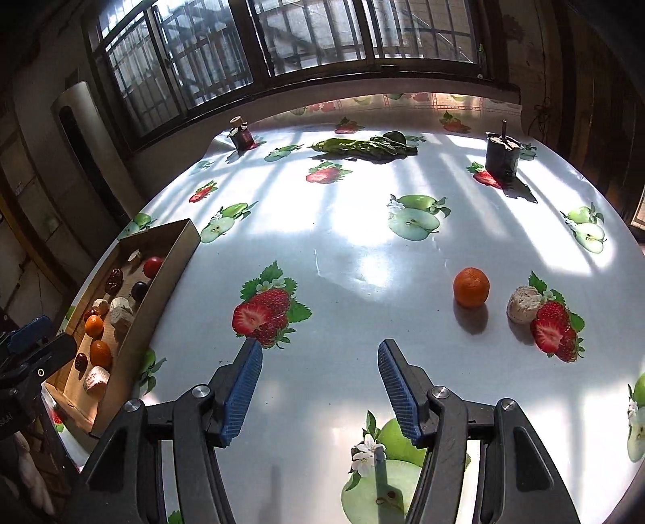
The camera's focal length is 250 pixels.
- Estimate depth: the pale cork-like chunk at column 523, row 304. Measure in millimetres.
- 138 millimetres.
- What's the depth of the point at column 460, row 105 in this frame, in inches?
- 16.2 inches.
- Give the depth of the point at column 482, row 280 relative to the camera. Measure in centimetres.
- 15.6 centimetres.
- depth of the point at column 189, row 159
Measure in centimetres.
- 135.8 centimetres.
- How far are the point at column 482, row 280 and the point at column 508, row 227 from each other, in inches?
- 4.9 inches.
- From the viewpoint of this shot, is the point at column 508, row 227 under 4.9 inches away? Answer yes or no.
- No.
